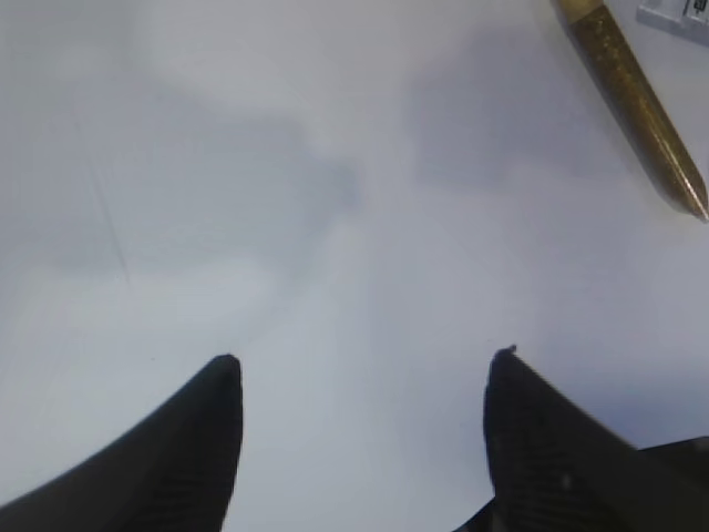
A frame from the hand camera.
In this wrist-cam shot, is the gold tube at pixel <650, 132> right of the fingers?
Yes.
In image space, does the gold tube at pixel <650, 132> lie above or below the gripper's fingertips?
Above.
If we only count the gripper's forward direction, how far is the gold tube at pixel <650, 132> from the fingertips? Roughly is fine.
12 centimeters.
